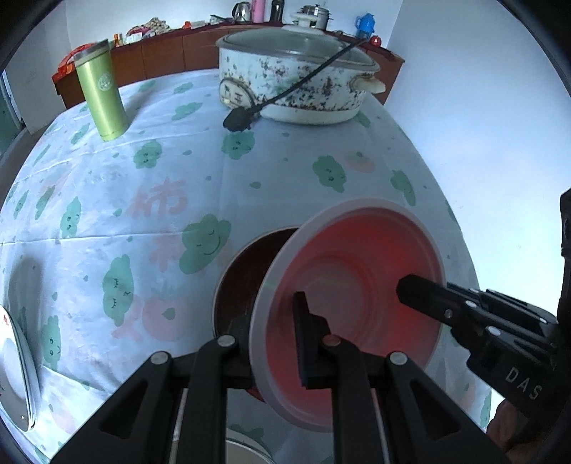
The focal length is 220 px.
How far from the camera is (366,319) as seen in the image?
5.44 inches

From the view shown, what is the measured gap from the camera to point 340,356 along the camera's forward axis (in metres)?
0.068

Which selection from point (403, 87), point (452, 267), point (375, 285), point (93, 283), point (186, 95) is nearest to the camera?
point (375, 285)

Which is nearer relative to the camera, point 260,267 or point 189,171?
point 260,267

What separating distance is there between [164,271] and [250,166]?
0.522ft

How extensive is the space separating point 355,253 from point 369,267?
1.4 cm

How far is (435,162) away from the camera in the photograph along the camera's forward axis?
130.1cm

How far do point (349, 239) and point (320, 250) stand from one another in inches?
0.73

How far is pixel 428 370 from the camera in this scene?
0.171 metres

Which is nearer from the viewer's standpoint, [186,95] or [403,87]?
[186,95]

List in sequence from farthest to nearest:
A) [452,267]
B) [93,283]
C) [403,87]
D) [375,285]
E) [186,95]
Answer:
1. [403,87]
2. [186,95]
3. [452,267]
4. [93,283]
5. [375,285]

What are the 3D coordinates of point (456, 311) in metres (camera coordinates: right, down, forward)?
(0.088, 0.033, 0.078)

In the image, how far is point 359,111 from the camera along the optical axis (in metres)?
0.372

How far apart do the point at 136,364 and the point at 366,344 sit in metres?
0.194

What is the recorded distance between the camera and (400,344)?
4.56 inches

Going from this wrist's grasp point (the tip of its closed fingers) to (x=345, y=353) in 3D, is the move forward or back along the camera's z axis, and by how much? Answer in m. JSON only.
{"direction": "back", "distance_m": 0.061}

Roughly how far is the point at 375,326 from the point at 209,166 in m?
0.246

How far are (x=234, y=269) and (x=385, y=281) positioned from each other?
10.0 cm

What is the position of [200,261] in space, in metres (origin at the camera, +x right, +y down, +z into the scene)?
(-0.074, 0.016, 0.196)

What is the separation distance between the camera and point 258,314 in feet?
0.232

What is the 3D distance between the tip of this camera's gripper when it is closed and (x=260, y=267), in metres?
0.027

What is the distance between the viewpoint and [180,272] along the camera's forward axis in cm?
18.9

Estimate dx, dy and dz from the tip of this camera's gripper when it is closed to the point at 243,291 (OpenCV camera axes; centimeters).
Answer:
(-2.3, -0.4, 0.8)

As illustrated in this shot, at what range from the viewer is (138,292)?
6.87 inches

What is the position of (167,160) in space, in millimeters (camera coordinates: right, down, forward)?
(-149, -111, 248)

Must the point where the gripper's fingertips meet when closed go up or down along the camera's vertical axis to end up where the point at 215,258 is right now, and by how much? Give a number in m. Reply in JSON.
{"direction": "up", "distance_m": 0.021}

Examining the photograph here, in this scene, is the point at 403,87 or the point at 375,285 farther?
the point at 403,87
